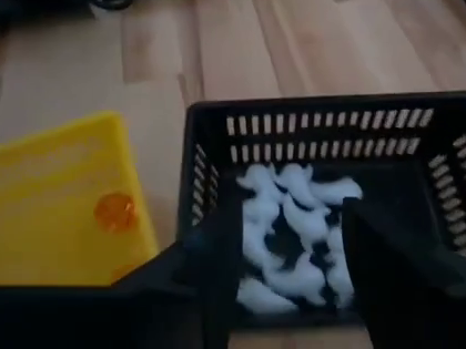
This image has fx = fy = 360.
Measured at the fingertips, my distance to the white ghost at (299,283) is 0.092 m.
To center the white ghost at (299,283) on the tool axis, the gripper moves 0.012 m to the right and 0.074 m down.
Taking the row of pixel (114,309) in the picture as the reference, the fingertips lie above it.
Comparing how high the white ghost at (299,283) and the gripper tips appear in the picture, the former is lower.
